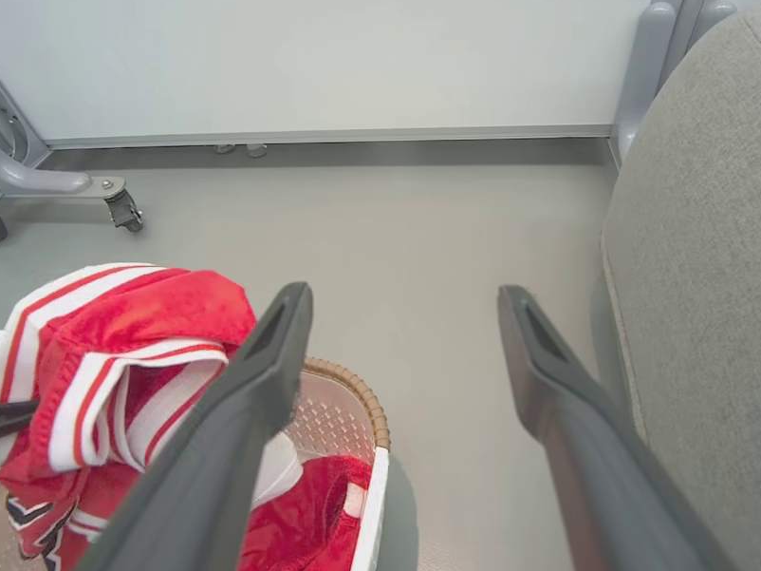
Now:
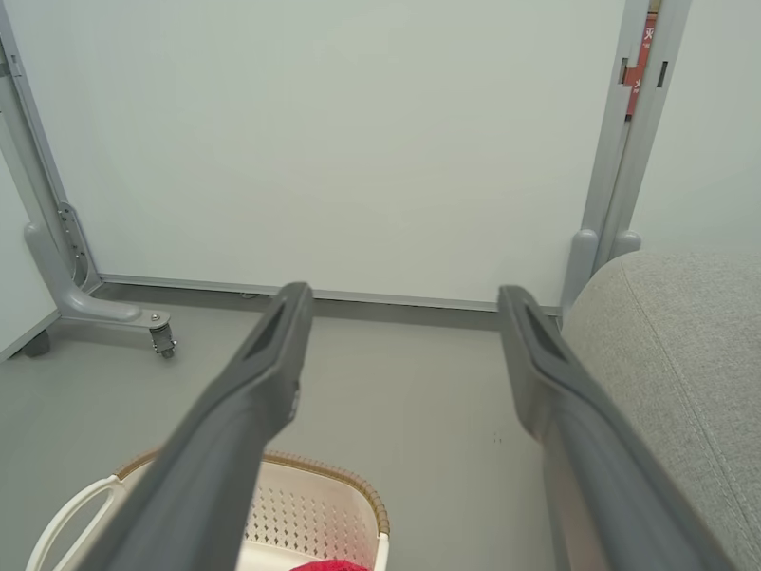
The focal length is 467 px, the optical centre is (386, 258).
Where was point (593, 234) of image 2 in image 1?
[669, 9]
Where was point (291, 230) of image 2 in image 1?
[253, 52]
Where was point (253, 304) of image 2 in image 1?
[232, 160]
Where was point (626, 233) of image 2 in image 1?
[717, 3]
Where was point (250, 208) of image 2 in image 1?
[194, 27]
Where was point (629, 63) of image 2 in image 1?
out of view
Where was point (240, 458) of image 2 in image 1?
on the gripper
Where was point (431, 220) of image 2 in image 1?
[437, 14]
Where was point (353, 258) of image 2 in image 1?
[339, 84]
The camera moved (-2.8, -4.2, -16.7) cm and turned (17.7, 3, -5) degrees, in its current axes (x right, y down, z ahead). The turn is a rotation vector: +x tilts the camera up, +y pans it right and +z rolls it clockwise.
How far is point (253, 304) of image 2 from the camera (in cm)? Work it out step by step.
Match in image 1: (232, 160)
Lens distortion: small
Corrected for the turn = (232, 160) rotated by (-17.7, -3, 5) degrees = (211, 291)
Disparity in x = 211 - 253 = -42 px
Pixels from centre = 211 - 386 = -175 px
Depth = (focal length * move right - pixels from centre * move ahead) / disparity = (467 * (-2.8) - (-175) * (-16.7)) / (-42) = (-1307.6 - 2922.5) / (-42) = -4230.1 / (-42) = 100.7 cm
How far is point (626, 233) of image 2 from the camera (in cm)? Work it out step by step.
Match in image 1: (717, 3)
Lens distortion: too large to triangulate
Depth: about 75.1 cm
